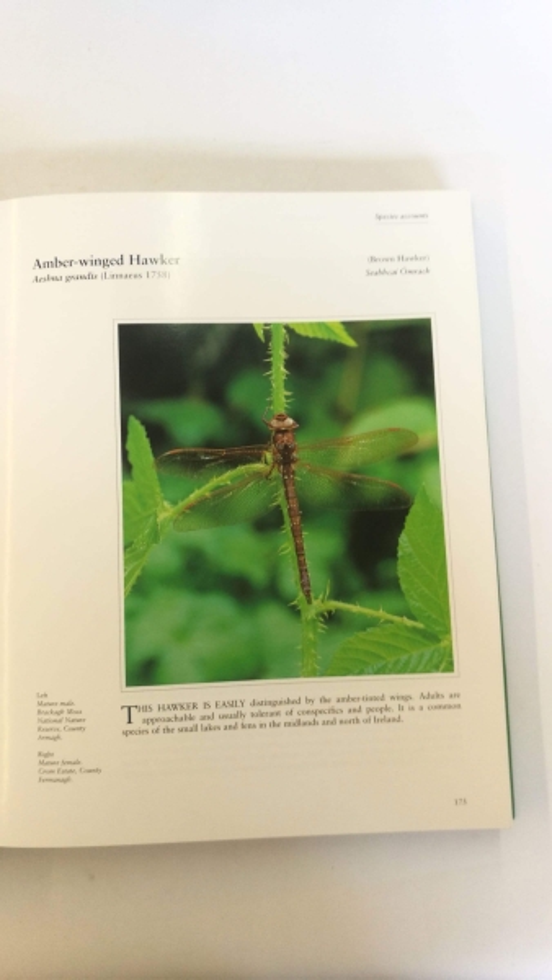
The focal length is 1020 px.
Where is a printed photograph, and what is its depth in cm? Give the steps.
Location: (281, 502)
Endpoints: (268, 325), (298, 678)
Span in pixels = sqrt((298 - 268)^2 + (678 - 325)^2) = 354 px
Actual span ≈ 15.5 cm
Distance = focal length * actual span / span in pixels = 1020 * 15.5 / 354 = 44.7 cm
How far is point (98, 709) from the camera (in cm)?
43.5
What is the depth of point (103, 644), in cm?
43.8
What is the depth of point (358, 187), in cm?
46.8
